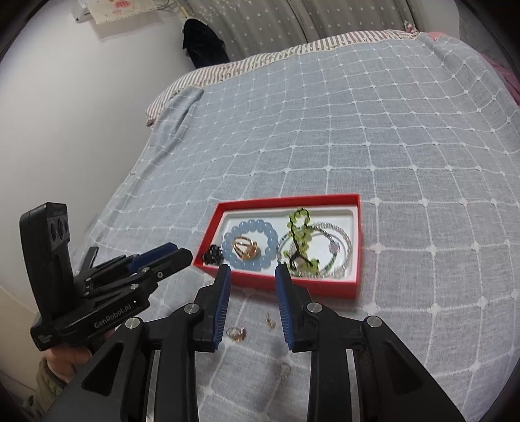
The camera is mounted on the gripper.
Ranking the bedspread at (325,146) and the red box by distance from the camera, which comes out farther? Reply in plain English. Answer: I think the bedspread.
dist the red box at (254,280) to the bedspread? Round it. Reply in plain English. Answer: Estimated: 28 centimeters.
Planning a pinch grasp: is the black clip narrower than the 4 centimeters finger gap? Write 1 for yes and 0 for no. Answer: 1
